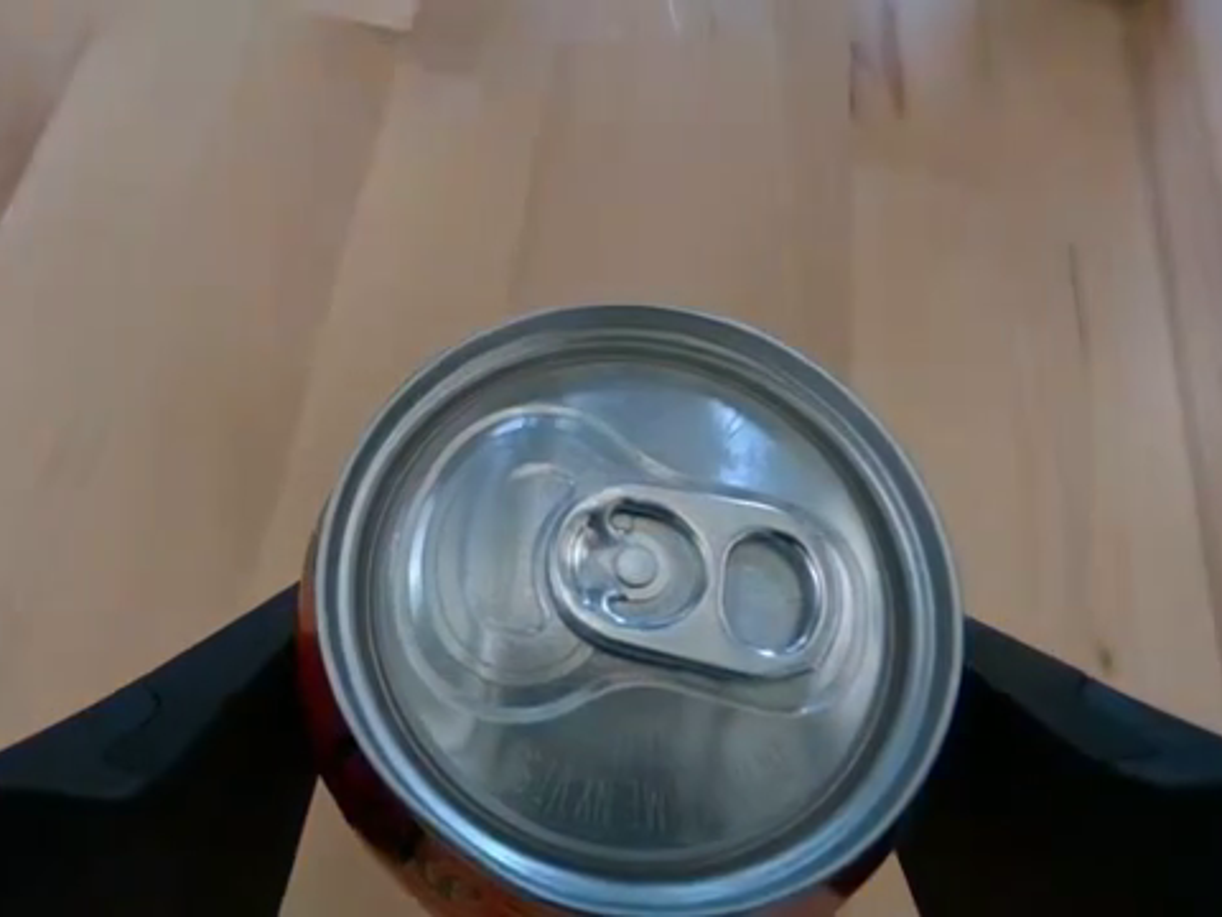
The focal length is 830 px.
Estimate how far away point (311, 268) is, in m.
0.225
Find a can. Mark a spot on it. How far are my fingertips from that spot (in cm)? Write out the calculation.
Where the fingertips would meet: at (565, 611), depth ≈ 11.0 cm
Can: at (630, 607), depth ≈ 7.6 cm
Forward = object depth - fingertip depth = 7.6 - 11.0 = -3.4 cm
Right of the fingertips ≈ 0.3 cm
Down from the fingertips ≈ -0.6 cm
Straight-line distance = √(forward² + right² + down²) = √((-3.4)² + 0.3² + (-0.6)²) = 3.5 cm
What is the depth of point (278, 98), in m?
0.245
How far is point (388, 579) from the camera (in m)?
0.077
